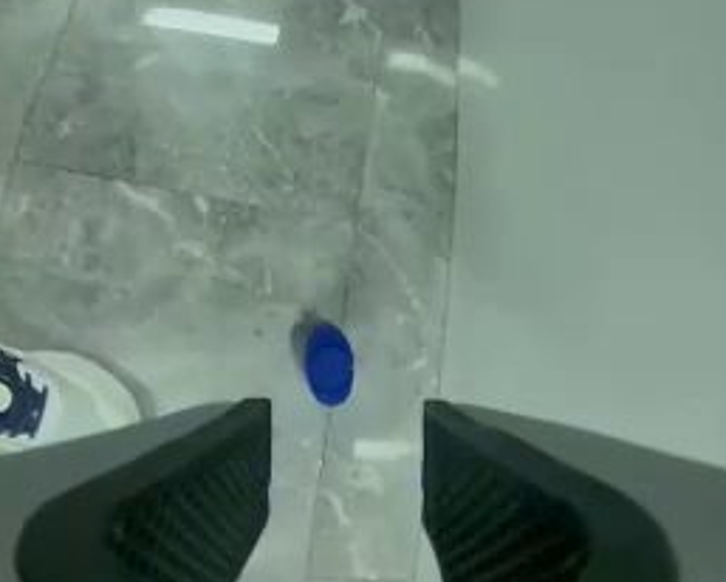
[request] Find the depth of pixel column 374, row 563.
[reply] About 0.457 m
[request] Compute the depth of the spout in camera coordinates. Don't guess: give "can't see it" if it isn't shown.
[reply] can't see it
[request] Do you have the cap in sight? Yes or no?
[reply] Yes
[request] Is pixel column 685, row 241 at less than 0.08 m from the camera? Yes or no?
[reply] No
